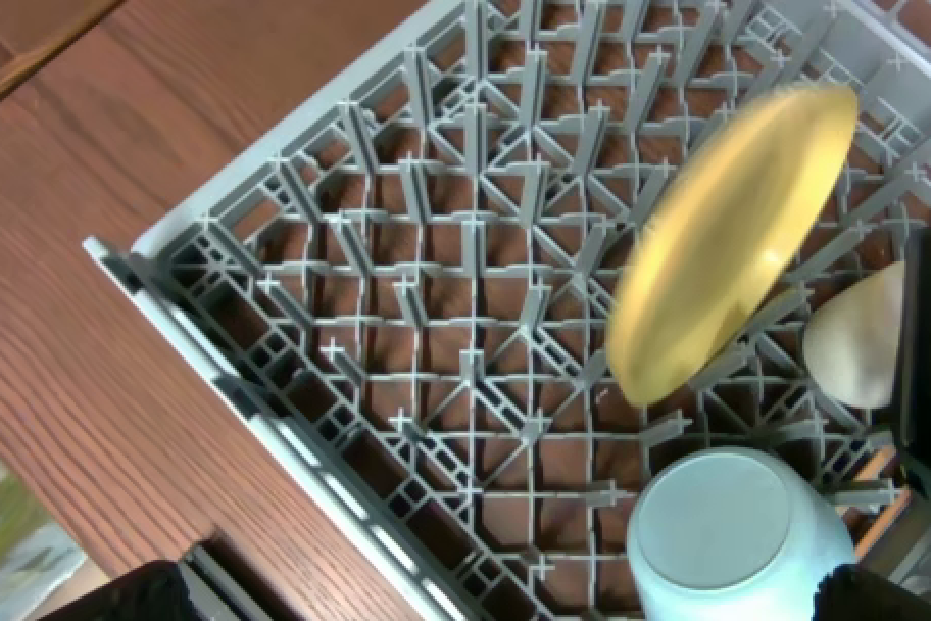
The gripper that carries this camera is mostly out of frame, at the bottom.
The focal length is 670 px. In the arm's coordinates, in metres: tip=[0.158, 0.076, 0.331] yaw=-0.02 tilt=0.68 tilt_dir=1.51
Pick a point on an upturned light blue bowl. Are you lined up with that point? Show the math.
Upturned light blue bowl: pixel (727, 562)
Going straight down, the gripper lands at: (475, 539)
Error right in the picture: about 0.123 m
Error up in the picture: about -0.008 m
Picture right, in the arm's axes = (cos(yaw), sin(yaw)) = (cos(-0.02), sin(-0.02)) = (1.000, -0.020)
Picture up, in the arm's axes = (-sin(yaw), cos(yaw)) = (0.020, 1.000)
Move = error right * picture right + error up * picture up = 0.123 * (1.000, -0.020) + (-0.008) * (0.020, 1.000) = (0.123, -0.010) m
Goal = tip + move = (0.158, 0.076) + (0.123, -0.010) = (0.281, 0.066) m
Length of the move = sqrt(0.123^2 + (-0.010)^2) = 0.123 m
Lined up (within 0.02 m)? 0.123 >= 0.02, so no
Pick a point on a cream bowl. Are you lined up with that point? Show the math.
Cream bowl: pixel (854, 336)
Going straight down, the gripper lands at: (475, 539)
Error right in the picture: about 0.207 m
Error up in the picture: about 0.113 m
Picture right, in the arm's axes = (cos(yaw), sin(yaw)) = (cos(-0.02), sin(-0.02)) = (1.000, -0.020)
Picture up, in the arm's axes = (-sin(yaw), cos(yaw)) = (0.020, 1.000)
Move = error right * picture right + error up * picture up = 0.207 * (1.000, -0.020) + 0.113 * (0.020, 1.000) = (0.209, 0.109) m
Goal = tip + move = (0.158, 0.076) + (0.209, 0.109) = (0.367, 0.185) m
Length of the move = sqrt(0.209^2 + 0.109^2) = 0.236 m
Lined up (within 0.02 m)? 0.236 >= 0.02, so no
